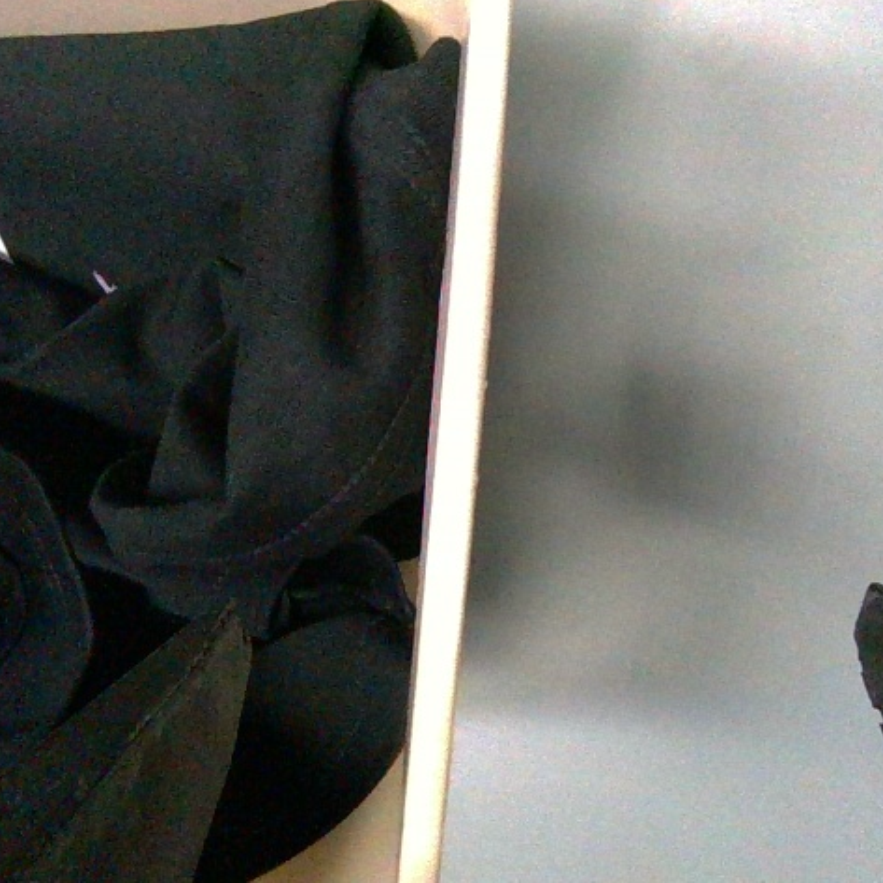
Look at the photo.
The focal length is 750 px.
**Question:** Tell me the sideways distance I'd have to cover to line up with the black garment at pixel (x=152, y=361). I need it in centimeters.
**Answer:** left by 10.8 centimetres

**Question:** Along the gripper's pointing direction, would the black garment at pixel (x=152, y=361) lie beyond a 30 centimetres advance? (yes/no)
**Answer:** no

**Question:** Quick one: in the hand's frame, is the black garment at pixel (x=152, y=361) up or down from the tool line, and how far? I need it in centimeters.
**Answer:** down by 2.4 centimetres

